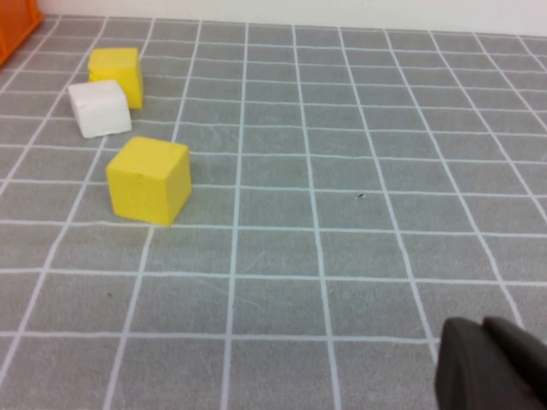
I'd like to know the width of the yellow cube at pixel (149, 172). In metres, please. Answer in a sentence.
From the image, the width of the yellow cube at pixel (149, 172) is estimated at 0.054 metres.
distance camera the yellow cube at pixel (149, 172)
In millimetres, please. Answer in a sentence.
The yellow cube at pixel (149, 172) appears at a camera distance of 286 millimetres.
